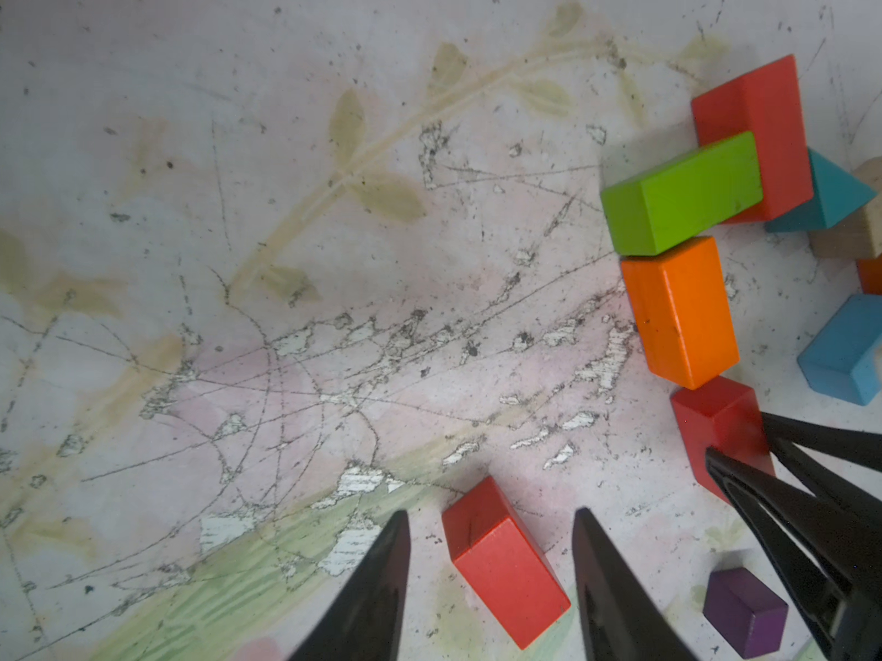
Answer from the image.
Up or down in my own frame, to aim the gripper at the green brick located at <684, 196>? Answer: In the gripper's own frame, pointing straight at the green brick located at <684, 196> requires the gripper to move up.
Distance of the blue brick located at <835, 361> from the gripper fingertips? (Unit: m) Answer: 0.232 m.
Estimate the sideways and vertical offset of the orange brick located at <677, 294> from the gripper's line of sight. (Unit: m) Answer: 0.079 m to the right and 0.026 m up to line up with the orange brick located at <677, 294>.
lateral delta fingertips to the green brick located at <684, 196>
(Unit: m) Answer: My estimate is 0.079 m to the right.
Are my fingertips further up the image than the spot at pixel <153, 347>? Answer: No.
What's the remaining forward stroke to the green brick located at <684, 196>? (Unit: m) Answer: Still 0.097 m.
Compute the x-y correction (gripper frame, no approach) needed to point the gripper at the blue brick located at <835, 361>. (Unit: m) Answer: To center the blue brick located at <835, 361> on the tool axis, the gripper moves 0.198 m to the right and 0.027 m down.
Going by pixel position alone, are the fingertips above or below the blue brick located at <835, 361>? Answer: In the camera image, the fingertips are below the blue brick located at <835, 361>.
